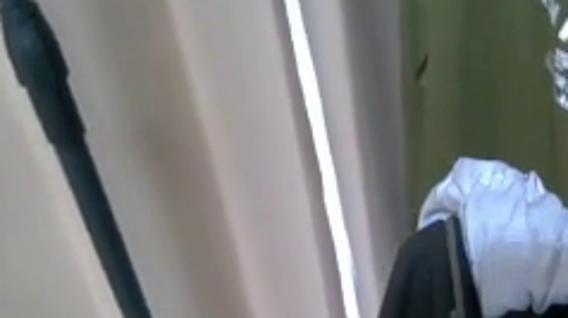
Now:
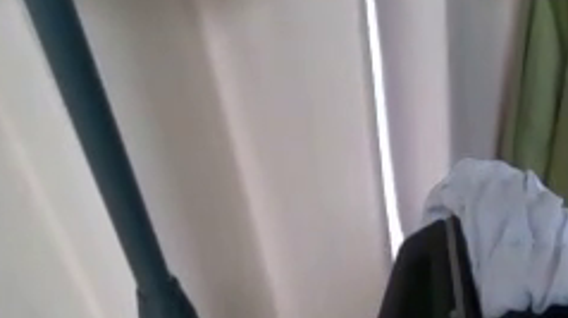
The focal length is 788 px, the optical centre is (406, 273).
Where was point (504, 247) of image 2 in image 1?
moved
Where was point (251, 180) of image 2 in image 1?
[177, 14]
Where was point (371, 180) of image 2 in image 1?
out of view
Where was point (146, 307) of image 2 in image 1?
[5, 22]
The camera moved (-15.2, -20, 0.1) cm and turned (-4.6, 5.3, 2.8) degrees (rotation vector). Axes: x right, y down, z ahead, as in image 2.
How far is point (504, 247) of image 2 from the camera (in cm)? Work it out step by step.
Match in image 1: it moved, so can't triangulate
Estimated depth ~ 12.0 cm
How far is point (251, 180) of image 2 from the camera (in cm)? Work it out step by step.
Match in image 1: (177, 14)
Lens distortion: small
Without the rotation = (177, 14) rotated by (4.6, -5.3, -2.8) degrees = (72, -54)
Disparity in y = -54 - 180 = -234 px
Pixels from centre = -54 - 273 = -327 px
Depth = (focal length * move down - pixels from centre * move ahead) / disparity = (788 * (-20) - (-327) * 0.1) / (-234) = (-15760 - (-32.7)) / (-234) = -15727.3 / (-234) = 67.2 cm
